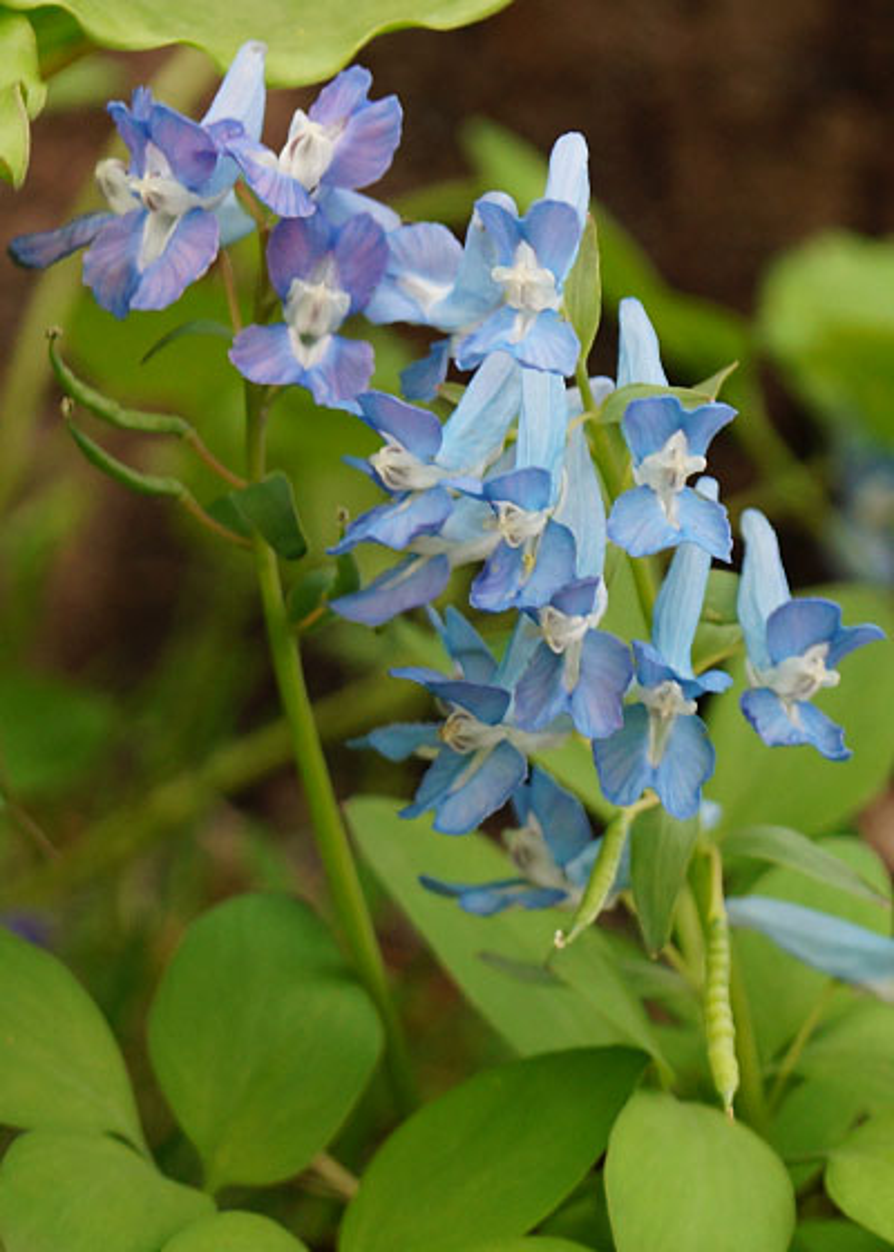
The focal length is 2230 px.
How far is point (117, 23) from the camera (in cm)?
17.3
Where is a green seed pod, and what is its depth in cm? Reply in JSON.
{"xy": [720, 1011], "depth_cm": 16.3}
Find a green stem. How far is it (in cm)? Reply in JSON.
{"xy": [320, 781], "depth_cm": 18.2}
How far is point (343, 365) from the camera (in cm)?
16.2
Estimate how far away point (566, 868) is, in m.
0.178
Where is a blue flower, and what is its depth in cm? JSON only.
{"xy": [664, 698], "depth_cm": 15.8}
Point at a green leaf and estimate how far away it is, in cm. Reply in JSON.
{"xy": [499, 940], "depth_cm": 19.4}
